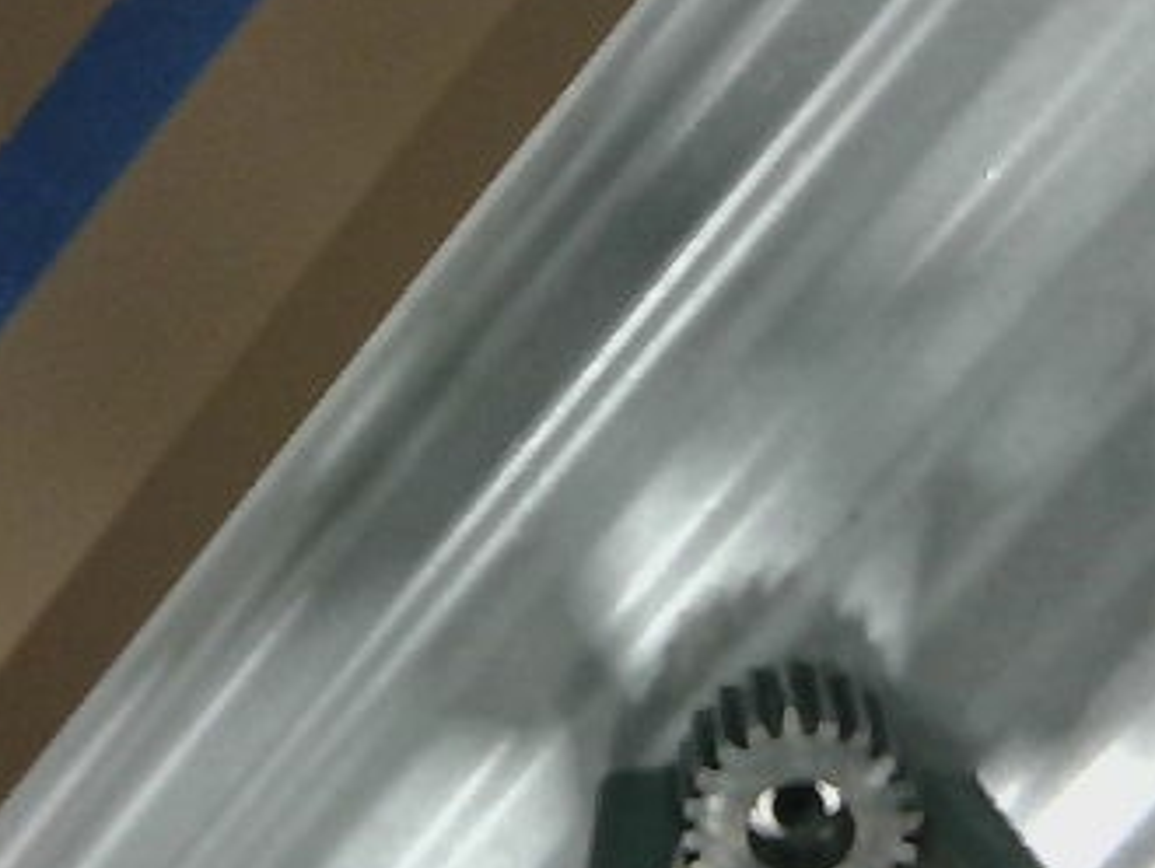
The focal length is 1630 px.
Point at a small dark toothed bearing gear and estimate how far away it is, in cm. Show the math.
Location: (799, 799)
Edge pixels: (687, 837), (894, 761)
Size in pixels = √((894 − 687)² + (837 − 761)²) = 221 px
Actual size ≈ 1.9 cm
Distance = focal length × actual size ÷ size in pixels = 1630 × 1.9 ÷ 221 = 14.0 cm
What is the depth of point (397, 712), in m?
0.152
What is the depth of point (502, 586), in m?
0.149
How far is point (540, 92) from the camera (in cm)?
14.3
